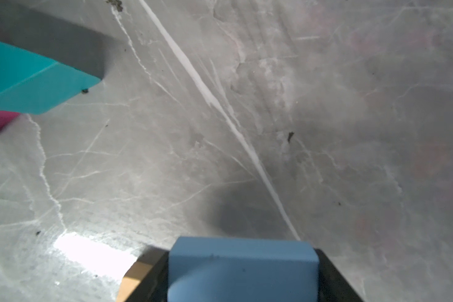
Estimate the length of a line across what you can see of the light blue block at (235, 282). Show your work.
Real span ≈ 5.4 cm
Endpoints: (169, 280), (317, 286)
Apparent span = sqrt((317 - 169)^2 + (286 - 280)^2) = 148 px
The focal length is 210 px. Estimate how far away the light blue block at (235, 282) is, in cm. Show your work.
Distance = focal length * real span / apparent span = 210 * 5.4 / 148 = 7.7 cm
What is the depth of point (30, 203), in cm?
12.0
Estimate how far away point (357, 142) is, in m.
0.12
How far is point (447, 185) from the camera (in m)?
0.13
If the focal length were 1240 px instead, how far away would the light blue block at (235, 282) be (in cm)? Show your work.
Distance = focal length * real span / apparent span = 1240 * 5.4 / 148 = 45.2 cm
